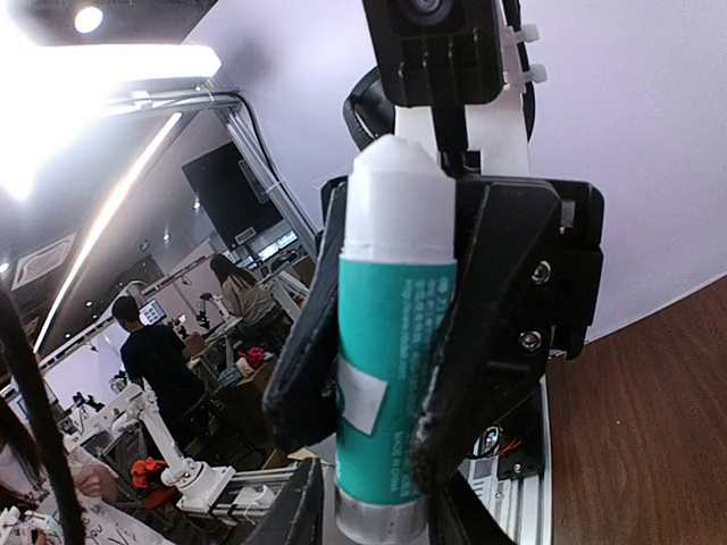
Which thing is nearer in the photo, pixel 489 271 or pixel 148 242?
pixel 489 271

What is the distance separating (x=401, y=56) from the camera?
3.71 inches

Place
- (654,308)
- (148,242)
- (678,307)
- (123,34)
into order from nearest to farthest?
1. (678,307)
2. (654,308)
3. (123,34)
4. (148,242)

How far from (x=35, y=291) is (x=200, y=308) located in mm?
2164

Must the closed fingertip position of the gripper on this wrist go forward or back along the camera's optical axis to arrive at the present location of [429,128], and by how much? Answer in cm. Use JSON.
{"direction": "forward", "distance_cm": 3.0}

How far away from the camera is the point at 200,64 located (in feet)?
1.731

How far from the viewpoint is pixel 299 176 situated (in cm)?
70.2

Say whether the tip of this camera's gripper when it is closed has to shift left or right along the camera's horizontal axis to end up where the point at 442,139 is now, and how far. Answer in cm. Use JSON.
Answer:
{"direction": "right", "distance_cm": 2.2}

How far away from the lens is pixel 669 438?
1.118ft

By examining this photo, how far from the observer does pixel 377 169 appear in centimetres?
6.6

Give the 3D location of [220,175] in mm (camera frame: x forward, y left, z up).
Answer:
(791, 326, 209)

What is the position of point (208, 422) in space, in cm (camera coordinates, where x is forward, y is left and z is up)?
(283.7, 132.9, -126.6)

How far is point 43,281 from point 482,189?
4970mm

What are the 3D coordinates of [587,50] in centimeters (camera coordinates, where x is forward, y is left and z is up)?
(46.1, -33.8, 33.9)

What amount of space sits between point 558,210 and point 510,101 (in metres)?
0.045

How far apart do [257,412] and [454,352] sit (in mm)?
3239

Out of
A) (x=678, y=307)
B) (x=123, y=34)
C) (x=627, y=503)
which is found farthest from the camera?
(x=123, y=34)

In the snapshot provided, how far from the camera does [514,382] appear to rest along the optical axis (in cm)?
10.2

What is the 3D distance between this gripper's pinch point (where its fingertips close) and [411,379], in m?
0.045

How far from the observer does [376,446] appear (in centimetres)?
6.7

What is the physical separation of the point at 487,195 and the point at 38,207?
3785mm

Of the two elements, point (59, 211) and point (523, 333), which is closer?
point (523, 333)

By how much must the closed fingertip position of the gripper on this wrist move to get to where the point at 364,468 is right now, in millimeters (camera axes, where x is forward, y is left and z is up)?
(-24, 3, 16)

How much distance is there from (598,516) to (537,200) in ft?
1.441

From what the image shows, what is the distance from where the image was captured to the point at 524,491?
1.402ft

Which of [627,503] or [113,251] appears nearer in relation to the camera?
[627,503]

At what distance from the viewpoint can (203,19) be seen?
2.055 feet
